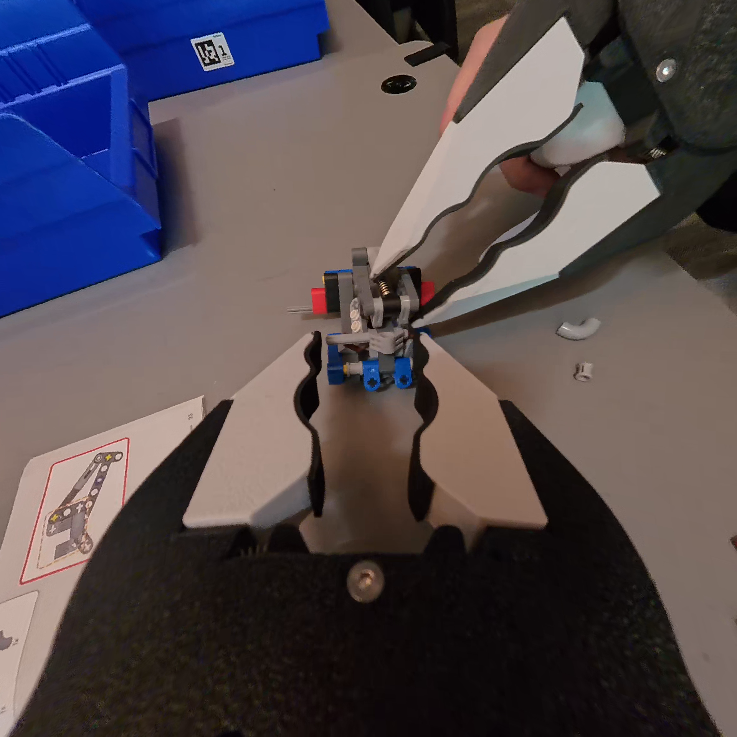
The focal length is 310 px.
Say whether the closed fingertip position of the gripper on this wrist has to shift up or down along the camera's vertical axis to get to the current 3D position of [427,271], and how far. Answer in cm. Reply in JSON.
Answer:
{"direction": "up", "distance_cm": 5.0}

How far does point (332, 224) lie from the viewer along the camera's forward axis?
234mm

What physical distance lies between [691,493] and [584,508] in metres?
0.122

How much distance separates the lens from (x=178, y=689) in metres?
0.040

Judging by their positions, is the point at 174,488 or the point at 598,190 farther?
the point at 598,190

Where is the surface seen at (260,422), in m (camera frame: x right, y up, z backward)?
(-0.030, -0.015, -0.086)

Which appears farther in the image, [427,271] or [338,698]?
[427,271]

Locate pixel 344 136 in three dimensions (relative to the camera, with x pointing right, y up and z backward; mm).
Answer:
(-21, 210, -281)

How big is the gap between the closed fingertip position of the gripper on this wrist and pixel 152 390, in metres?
0.140

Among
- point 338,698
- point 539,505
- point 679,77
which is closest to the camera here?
point 338,698

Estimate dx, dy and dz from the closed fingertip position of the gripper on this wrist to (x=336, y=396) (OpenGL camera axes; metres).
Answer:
(-0.018, -0.030, -0.021)

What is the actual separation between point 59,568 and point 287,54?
0.566 meters

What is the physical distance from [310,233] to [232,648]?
237 mm

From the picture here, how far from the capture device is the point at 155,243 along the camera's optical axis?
23.5 cm

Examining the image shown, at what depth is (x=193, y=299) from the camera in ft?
0.714

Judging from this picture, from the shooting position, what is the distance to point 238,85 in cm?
41.2

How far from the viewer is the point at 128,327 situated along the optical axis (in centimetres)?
21.3

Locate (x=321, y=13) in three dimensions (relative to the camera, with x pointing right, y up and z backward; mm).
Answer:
(-57, 428, -373)

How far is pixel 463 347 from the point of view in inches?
7.01

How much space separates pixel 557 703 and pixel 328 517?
4.77 inches

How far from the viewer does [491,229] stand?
214 mm

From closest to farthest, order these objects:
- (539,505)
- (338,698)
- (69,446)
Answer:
1. (338,698)
2. (539,505)
3. (69,446)

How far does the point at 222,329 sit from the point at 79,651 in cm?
18.0

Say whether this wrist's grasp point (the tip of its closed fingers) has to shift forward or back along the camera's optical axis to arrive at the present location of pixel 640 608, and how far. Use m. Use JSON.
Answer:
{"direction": "back", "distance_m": 0.102}

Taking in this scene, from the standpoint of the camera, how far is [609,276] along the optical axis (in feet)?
0.612

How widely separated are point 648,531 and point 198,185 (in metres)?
0.383

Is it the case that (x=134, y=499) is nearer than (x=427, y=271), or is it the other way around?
(x=134, y=499)
